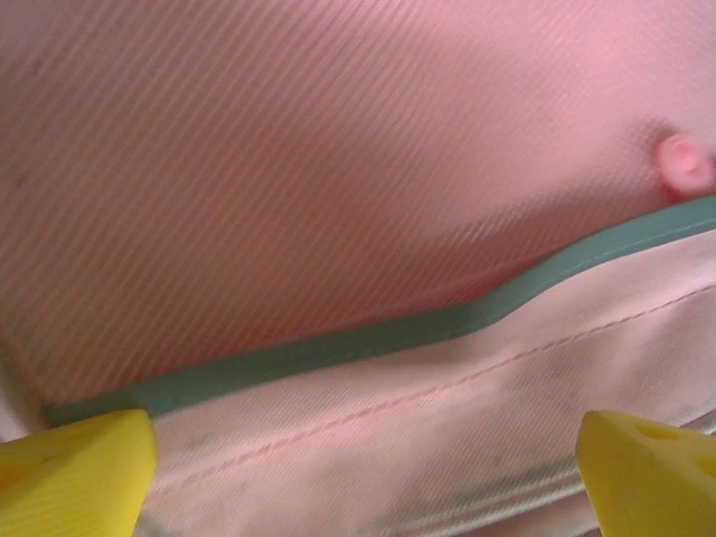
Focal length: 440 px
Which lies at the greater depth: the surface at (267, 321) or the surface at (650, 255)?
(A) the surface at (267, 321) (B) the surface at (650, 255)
(B) the surface at (650, 255)
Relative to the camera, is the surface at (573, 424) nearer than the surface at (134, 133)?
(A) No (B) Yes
(A) No
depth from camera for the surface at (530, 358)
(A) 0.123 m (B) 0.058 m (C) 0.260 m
(A) 0.123 m
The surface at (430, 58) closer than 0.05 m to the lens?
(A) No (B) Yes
(A) No
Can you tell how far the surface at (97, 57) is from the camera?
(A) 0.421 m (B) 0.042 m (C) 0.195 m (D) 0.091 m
(D) 0.091 m
